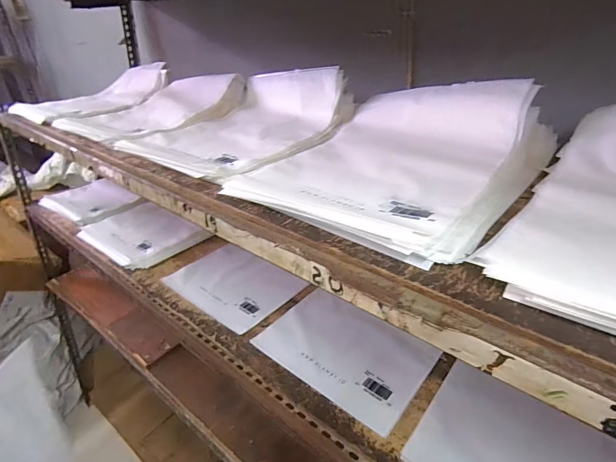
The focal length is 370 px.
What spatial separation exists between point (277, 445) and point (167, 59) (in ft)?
4.312

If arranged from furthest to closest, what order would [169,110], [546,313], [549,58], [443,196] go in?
[169,110]
[549,58]
[443,196]
[546,313]

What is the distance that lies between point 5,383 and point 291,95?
67.8cm

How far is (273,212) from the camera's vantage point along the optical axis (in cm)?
46.8

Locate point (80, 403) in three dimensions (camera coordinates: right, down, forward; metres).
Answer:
(-1.013, 0.770, 1.629)

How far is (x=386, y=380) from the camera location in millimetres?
618

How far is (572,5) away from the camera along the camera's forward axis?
0.630 metres

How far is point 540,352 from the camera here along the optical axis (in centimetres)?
26.9

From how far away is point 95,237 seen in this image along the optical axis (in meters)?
1.016

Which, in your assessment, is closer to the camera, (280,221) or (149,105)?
(280,221)

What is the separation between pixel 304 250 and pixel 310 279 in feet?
0.112

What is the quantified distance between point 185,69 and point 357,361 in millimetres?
1208

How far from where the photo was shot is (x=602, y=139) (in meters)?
0.477

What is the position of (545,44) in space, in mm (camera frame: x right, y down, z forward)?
(441, -346, 678)

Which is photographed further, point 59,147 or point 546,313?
point 59,147

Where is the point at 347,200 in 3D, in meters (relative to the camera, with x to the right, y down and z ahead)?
(0.050, -0.039, 0.466)

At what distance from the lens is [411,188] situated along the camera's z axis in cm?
48.4

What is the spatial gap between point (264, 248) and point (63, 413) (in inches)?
66.45

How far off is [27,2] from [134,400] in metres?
1.964

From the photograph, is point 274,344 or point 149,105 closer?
point 274,344

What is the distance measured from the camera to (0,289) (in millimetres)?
1334

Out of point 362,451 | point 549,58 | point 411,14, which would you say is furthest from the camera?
point 411,14

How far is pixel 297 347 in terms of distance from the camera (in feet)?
2.270
